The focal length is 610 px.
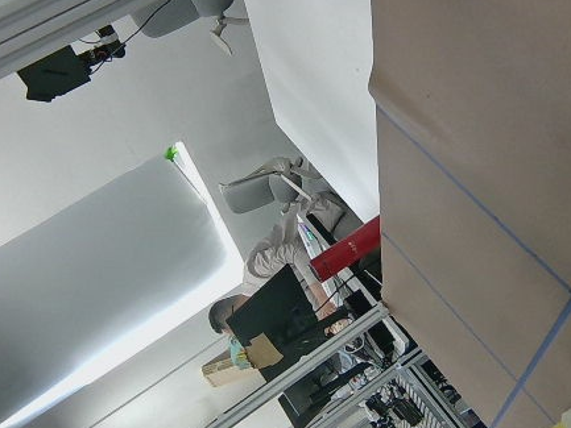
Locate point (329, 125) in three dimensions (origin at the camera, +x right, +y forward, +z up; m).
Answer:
(0.108, 1.505, 0.220)

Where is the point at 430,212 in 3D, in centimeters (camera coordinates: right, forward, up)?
(23.6, 98.1, 0.2)

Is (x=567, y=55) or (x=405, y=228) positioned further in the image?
(x=405, y=228)

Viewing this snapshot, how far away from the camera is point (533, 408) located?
1.080 m

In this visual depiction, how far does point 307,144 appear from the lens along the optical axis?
175.8cm

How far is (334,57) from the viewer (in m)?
1.243

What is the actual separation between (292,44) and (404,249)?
21.97 inches

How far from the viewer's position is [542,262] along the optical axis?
757 mm

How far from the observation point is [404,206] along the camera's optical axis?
1.071 m

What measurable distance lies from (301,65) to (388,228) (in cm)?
47.6

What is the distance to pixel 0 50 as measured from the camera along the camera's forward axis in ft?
1.681

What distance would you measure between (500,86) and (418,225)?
466mm

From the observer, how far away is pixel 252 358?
236.8 cm

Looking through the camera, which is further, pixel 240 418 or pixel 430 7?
pixel 240 418

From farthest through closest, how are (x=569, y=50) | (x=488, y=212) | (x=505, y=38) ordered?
(x=488, y=212), (x=505, y=38), (x=569, y=50)

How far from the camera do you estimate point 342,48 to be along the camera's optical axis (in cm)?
118.5

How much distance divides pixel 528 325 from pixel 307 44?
0.757m

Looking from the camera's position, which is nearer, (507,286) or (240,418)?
(507,286)

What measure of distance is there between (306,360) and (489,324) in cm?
61.3

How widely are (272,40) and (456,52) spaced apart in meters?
0.936

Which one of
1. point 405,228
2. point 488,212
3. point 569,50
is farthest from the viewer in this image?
point 405,228

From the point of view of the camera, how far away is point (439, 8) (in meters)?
0.637

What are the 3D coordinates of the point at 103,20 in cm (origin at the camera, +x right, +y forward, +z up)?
(-16.0, 54.4, 17.1)
